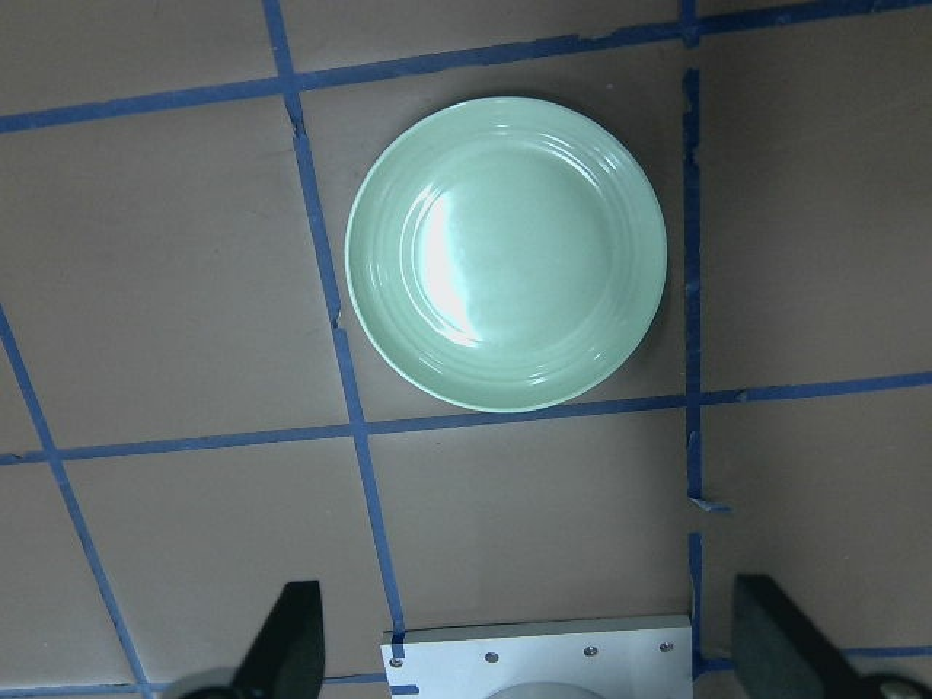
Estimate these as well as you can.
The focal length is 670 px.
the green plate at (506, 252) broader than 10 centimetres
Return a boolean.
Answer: True
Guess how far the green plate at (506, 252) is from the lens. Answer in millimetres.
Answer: 438 millimetres
